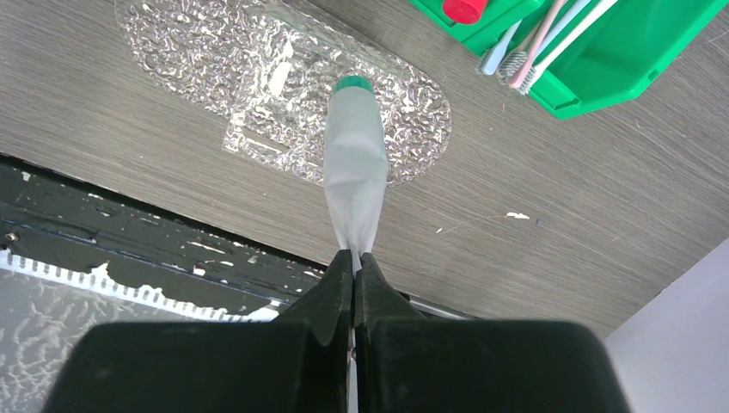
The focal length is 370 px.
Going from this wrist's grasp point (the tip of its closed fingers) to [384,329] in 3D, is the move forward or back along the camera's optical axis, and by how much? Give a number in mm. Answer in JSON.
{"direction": "back", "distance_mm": 114}

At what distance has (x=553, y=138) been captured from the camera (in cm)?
37.1

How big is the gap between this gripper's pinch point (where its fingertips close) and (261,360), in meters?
0.118

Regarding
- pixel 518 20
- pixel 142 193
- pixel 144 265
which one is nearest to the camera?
pixel 518 20

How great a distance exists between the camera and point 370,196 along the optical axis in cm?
15.8

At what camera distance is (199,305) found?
1.430 feet

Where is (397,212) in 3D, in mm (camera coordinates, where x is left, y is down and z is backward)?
(-40, 1, -400)

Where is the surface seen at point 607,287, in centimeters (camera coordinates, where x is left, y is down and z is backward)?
(-33.5, 10.3, -49.9)

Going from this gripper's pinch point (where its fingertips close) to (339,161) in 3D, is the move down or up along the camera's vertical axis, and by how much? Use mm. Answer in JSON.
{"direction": "up", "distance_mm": 41}

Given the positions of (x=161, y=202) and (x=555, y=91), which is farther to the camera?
(x=161, y=202)

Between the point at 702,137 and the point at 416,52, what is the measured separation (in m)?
0.327

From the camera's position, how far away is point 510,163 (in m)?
0.382

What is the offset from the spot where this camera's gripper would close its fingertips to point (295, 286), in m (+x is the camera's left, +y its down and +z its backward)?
(0.073, 0.070, -0.290)

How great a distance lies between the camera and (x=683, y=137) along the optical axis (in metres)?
0.386

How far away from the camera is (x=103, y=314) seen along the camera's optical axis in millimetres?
429

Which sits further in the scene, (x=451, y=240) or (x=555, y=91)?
(x=451, y=240)

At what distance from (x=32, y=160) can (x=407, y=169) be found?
344mm

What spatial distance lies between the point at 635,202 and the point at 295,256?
0.397 metres

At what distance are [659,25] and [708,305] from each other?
409mm

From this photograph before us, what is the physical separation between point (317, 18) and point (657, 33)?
254 mm

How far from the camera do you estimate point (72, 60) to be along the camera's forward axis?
0.961 feet

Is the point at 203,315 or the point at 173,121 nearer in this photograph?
the point at 173,121

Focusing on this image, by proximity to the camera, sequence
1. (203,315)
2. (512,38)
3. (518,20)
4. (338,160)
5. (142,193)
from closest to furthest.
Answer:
(338,160) → (518,20) → (512,38) → (142,193) → (203,315)

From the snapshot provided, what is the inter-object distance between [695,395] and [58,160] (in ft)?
2.511

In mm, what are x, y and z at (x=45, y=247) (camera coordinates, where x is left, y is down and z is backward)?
(320, 37, -374)

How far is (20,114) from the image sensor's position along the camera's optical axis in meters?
0.310

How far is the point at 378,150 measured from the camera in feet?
0.596
